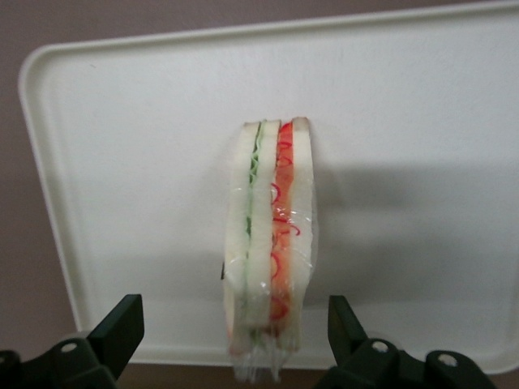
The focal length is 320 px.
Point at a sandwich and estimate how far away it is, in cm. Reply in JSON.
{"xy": [269, 244], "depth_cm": 15.2}
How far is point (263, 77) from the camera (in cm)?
21.4
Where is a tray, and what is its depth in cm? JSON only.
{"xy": [122, 122], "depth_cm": 23.4}
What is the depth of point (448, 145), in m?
0.212
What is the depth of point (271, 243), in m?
0.153
